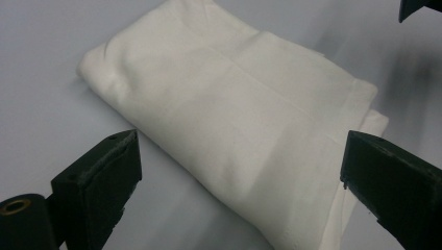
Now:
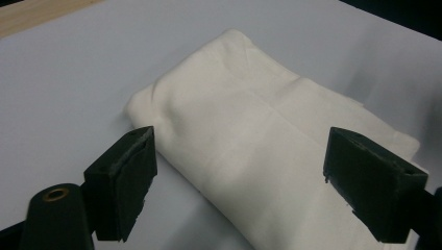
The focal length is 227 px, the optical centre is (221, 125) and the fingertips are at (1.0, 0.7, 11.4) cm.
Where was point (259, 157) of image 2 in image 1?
[216, 107]
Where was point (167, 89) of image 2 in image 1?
[121, 45]
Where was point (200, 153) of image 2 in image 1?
[155, 105]
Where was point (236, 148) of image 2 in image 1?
[192, 99]
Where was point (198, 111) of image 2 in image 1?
[154, 66]
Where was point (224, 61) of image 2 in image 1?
[183, 18]
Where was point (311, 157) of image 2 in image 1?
[271, 107]
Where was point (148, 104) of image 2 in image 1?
[101, 62]
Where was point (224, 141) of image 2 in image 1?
[180, 92]
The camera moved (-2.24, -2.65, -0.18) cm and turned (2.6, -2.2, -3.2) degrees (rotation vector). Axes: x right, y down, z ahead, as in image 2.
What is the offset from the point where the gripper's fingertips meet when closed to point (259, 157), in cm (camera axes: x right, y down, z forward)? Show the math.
Match in image 1: (216, 107)
Lens distortion: small
Without the rotation = (216, 107) rotated by (-2.6, 2.2, 3.2) degrees = (225, 117)
Parallax in y = 117 - 157 = -40 px
Pixels from centre = 117 - 125 = -8 px
Depth = (focal length * move down - pixels from centre * move ahead) / parallax = (227 * (-2.65) - (-8) * (-0.18)) / (-40) = (-601.55 - 1.44) / (-40) = -602.99 / (-40) = 15.1 cm
Right of the camera = (x - centre x) * depth / focal length = (259 - 221) * 15.1 / 227 = 2.5 cm
Down from the camera = (y - centre y) * depth / focal length = (157 - 125) * 15.1 / 227 = 2.1 cm
Offset = (right, down, depth) - fingertips = (2.5, 2.1, 15.1) - (1.0, 0.7, 11.4) = (1.5, 1.4, 3.7) cm
Between the fingers? no
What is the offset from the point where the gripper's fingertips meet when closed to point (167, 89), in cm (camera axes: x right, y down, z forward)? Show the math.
Match in image 1: (121, 45)
Lens distortion: small
Without the rotation = (121, 45) rotated by (-2.6, 2.2, 3.2) degrees = (137, 53)
Parallax in y = 53 - 89 = -36 px
Pixels from centre = 53 - 125 = -72 px
Depth = (focal length * move down - pixels from centre * move ahead) / parallax = (227 * (-2.65) - (-72) * (-0.18)) / (-36) = (-601.55 - 12.96) / (-36) = -614.51 / (-36) = 17.1 cm
Right of the camera = (x - centre x) * depth / focal length = (167 - 221) * 17.1 / 227 = -4.1 cm
Down from the camera = (y - centre y) * depth / focal length = (89 - 125) * 17.1 / 227 = -2.7 cm
Offset = (right, down, depth) - fingertips = (-4.1, -2.7, 17.1) - (1.0, 0.7, 11.4) = (-5.1, -3.4, 5.7) cm
Between the fingers? no
